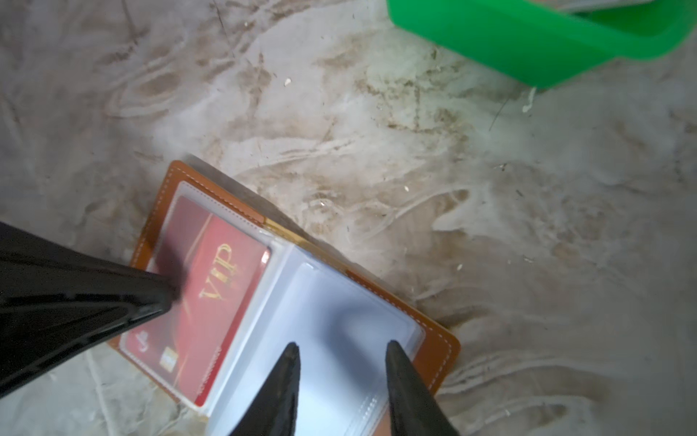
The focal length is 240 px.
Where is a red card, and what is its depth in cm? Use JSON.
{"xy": [209, 256], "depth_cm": 11.9}
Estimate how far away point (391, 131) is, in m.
0.114
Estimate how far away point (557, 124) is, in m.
0.103
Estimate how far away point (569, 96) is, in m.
0.103
